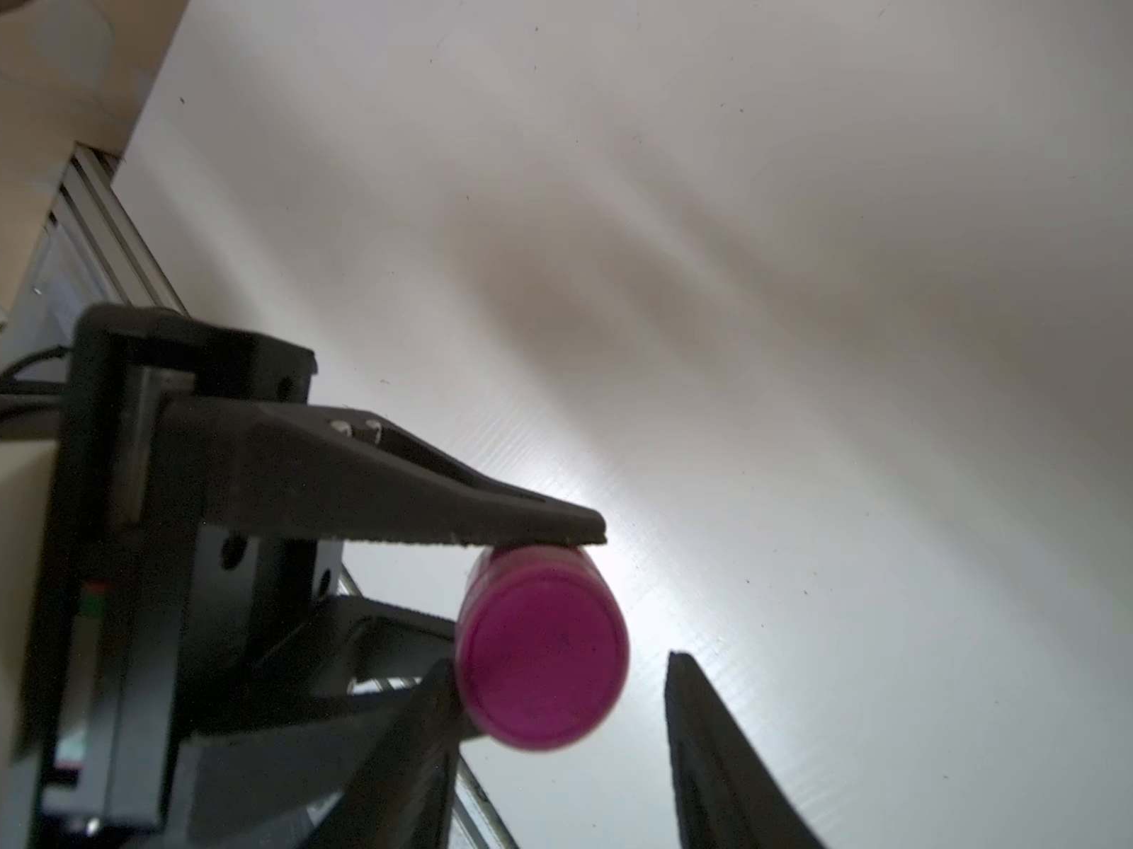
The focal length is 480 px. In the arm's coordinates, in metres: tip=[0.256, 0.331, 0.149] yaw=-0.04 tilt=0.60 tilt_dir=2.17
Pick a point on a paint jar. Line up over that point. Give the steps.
Paint jar: at (543, 647)
Going straight down, the gripper lands at: (552, 690)
Error right in the image ≈ 0.001 m
Error up in the image ≈ 0.010 m
Image right, in the arm's axes = (cos(yaw), sin(yaw)) = (cos(-0.04), sin(-0.04)) = (0.999, -0.040)
Image up, in the arm's axes = (-sin(yaw), cos(yaw)) = (0.040, 0.999)
Move = error right × image right + error up × image up = 0.001 × (0.999, -0.040) + 0.010 × (0.040, 0.999) = (0.001, 0.010) m
New position = tip + move = (0.256, 0.331) + (0.001, 0.010) = (0.257, 0.341) m
Length of the move = √(0.001² + 0.010²) = 0.010 m
Lined up before the move (within 0.02 m)? 0.010 < 0.02, so yes
